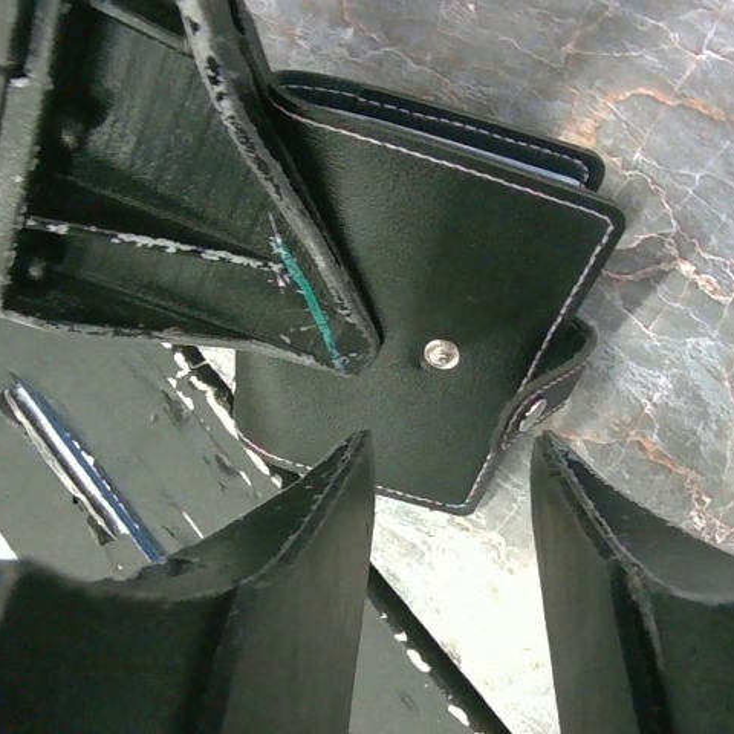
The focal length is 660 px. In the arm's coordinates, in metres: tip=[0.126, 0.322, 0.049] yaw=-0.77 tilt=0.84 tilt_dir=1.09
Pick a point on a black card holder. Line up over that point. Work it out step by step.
Black card holder: pixel (473, 222)
Where the gripper would land: (481, 425)
Gap right in the image ≈ 0.006 m
Gap up in the image ≈ 0.049 m
Image right, in the arm's axes = (cos(yaw), sin(yaw)) = (cos(-0.77), sin(-0.77)) = (0.718, -0.696)
Image up, in the arm's axes = (-sin(yaw), cos(yaw)) = (0.696, 0.718)
Move = gap right × image right + gap up × image up = 0.006 × (0.718, -0.696) + 0.049 × (0.696, 0.718) = (0.038, 0.031) m
Goal = tip + move = (0.126, 0.322) + (0.038, 0.031) = (0.164, 0.353) m
Distance to move = √(0.038² + 0.031²) = 0.049 m
Lined up before moving (within 0.02 m)? 0.049 ≥ 0.02, so no
